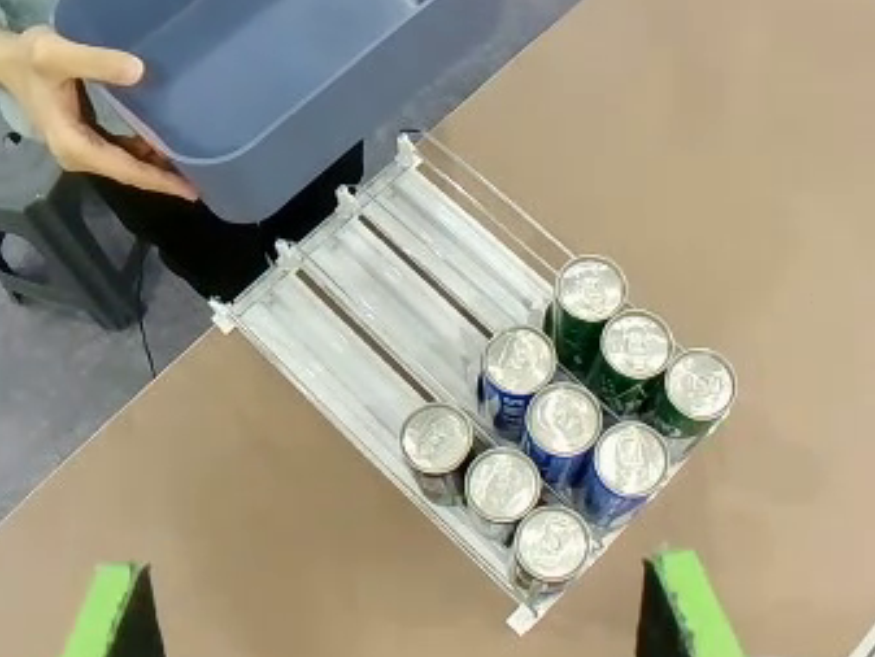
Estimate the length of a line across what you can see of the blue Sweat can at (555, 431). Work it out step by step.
Physical size ≈ 4.7 cm
Edge pixels: (526, 420), (591, 446)
Size in pixels = √((591 - 526)² + (446 - 420)²) = 70 px
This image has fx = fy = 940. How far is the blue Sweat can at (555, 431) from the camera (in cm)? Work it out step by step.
Depth = focal length · physical size / size in pixels = 940 · 4.7 / 70 = 63.1 cm
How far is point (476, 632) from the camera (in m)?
0.702
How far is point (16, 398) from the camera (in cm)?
176.1
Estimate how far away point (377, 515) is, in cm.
74.4
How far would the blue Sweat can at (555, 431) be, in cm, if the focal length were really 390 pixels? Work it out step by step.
Depth = focal length · physical size / size in pixels = 390 · 4.7 / 70 = 26.2 cm
